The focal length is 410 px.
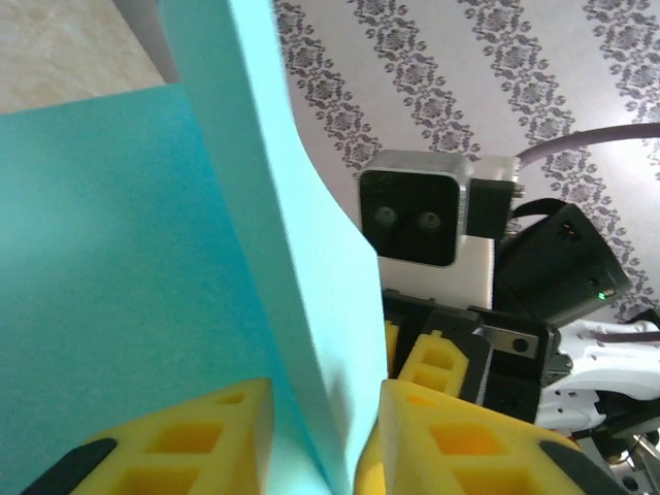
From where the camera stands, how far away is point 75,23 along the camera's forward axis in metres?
0.52

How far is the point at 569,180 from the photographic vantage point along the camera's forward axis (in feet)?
1.97

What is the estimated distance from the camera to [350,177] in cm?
70.2

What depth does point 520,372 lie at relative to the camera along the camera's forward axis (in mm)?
171

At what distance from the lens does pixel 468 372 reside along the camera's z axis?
136 mm

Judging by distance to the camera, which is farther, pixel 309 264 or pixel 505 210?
pixel 505 210

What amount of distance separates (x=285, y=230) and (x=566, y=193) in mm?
659

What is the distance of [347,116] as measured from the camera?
2.195ft

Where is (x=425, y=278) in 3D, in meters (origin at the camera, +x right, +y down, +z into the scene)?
(0.047, 0.013, 0.185)

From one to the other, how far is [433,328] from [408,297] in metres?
0.03

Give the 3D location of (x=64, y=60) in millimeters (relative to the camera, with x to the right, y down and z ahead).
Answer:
(-304, -224, 471)

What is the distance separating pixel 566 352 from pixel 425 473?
1.018ft

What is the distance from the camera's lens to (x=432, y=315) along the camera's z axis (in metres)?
0.16

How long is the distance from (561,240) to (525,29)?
1.631 ft

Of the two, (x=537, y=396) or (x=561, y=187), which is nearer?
(x=537, y=396)

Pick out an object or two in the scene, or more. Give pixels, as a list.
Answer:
- paper [125, 259]

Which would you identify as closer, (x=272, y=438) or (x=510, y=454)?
(x=510, y=454)

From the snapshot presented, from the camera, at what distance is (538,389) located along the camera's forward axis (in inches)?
6.36
